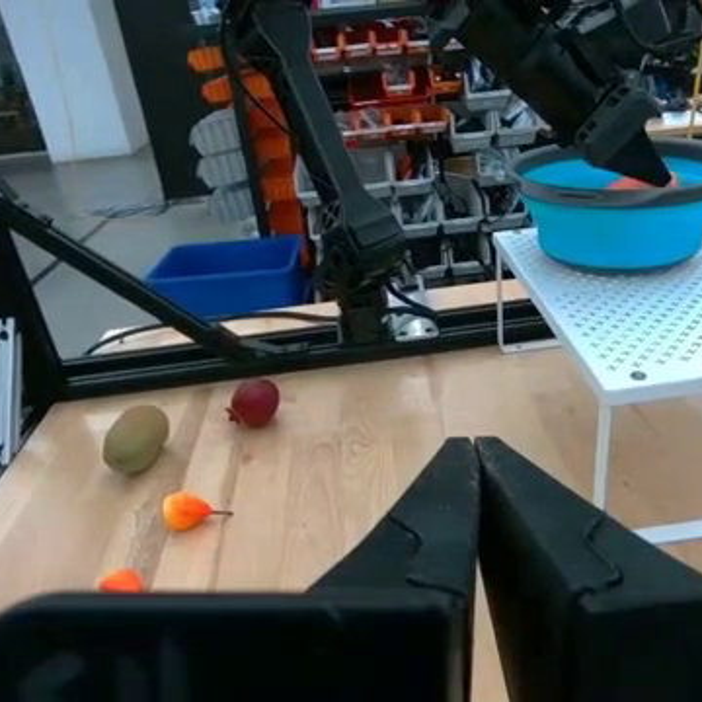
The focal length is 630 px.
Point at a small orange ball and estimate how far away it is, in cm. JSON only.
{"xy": [186, 509], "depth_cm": 49.5}
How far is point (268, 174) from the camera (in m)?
2.585
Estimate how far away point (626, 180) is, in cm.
54.5
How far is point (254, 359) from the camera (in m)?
0.699
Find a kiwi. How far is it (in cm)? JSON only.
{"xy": [135, 439], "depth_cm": 56.6}
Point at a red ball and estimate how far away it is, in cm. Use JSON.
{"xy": [256, 398], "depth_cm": 60.8}
